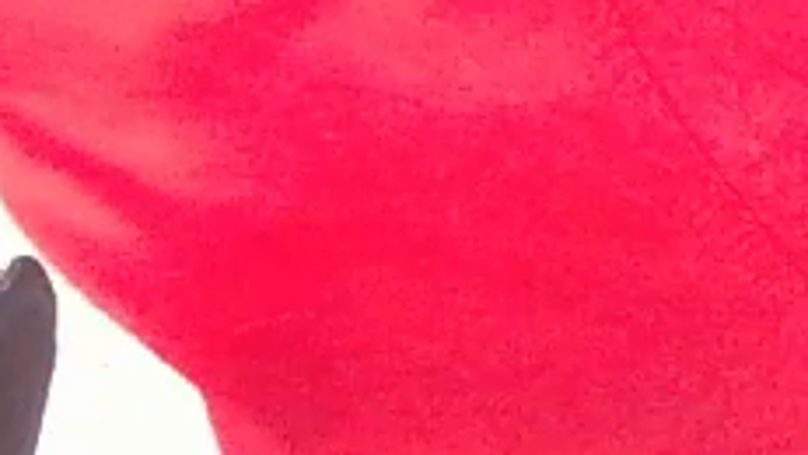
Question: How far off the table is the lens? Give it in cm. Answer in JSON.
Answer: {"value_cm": 18.6}

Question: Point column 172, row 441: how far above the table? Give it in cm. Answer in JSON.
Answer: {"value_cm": 0.0}

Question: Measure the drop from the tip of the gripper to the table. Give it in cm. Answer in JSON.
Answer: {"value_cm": 4.4}

